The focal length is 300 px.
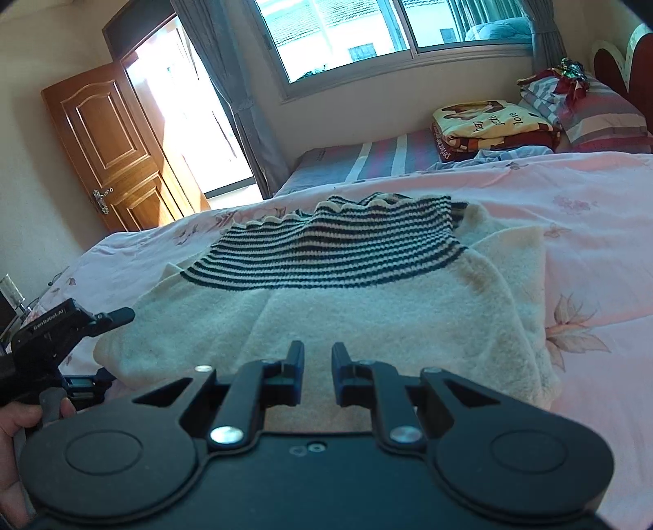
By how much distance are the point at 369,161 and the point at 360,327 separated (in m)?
1.352

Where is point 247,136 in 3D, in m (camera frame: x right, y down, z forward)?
(-0.465, -0.908, 1.770)

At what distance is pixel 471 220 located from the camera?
0.837 ft

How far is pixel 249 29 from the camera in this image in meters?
1.425

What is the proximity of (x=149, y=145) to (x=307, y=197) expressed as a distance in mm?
2335

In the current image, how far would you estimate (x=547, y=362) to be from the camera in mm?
131

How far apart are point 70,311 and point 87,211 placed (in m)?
2.169

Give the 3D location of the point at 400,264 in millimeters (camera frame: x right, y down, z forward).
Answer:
(68, -11, 249)

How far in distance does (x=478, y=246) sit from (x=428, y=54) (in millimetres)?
1749

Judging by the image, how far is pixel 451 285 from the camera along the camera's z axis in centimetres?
20.8

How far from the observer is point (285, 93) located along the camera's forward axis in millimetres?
1712

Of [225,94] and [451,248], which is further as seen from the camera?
[225,94]

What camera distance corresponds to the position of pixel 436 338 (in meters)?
0.180

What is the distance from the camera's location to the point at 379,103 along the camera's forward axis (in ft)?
5.129

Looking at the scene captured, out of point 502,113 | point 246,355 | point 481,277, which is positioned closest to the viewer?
point 481,277

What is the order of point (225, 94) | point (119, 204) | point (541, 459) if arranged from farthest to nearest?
point (119, 204)
point (225, 94)
point (541, 459)

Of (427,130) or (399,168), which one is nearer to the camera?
(399,168)

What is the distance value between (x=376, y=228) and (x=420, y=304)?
11.8 cm

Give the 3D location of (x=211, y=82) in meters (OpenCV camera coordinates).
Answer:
(-0.701, -1.265, 1.590)

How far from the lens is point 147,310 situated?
0.329m

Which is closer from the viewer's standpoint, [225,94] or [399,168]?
[399,168]

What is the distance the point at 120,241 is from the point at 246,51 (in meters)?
1.587

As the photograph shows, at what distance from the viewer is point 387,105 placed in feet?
5.106
